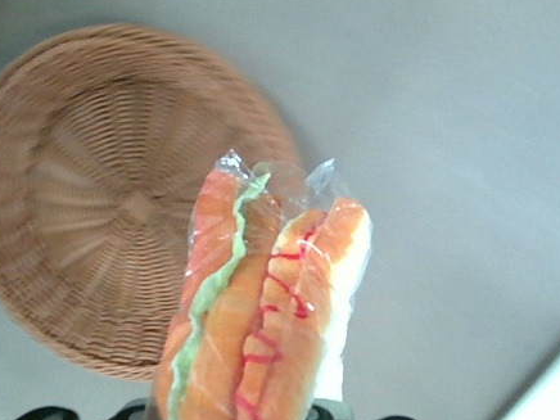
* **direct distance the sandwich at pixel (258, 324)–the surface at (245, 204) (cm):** 4.9
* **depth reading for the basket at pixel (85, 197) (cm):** 45.5
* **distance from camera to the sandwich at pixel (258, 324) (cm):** 12.0
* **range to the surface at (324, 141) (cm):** 42.5
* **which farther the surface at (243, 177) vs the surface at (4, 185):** surface at (4, 185)
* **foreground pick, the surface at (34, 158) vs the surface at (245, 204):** surface at (245, 204)
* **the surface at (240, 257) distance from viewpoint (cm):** 14.1
